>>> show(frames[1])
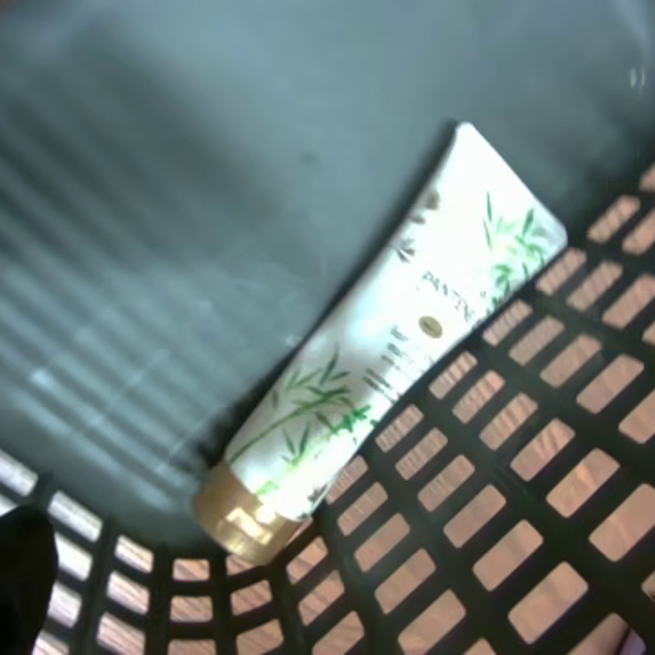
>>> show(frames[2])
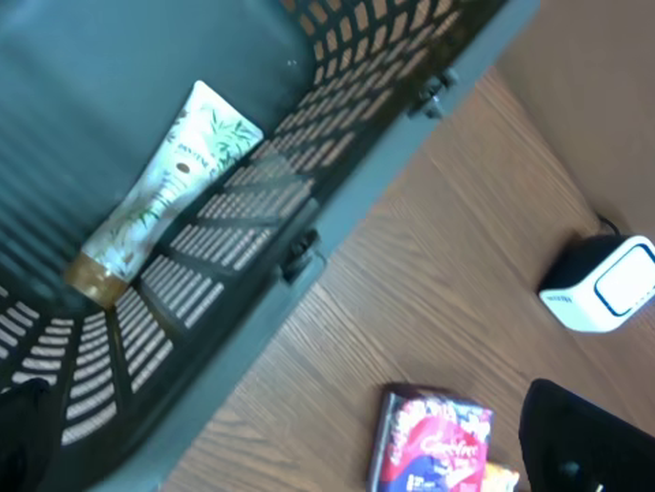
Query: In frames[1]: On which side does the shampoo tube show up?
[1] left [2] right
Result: [2] right
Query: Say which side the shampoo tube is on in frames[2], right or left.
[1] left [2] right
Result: [1] left
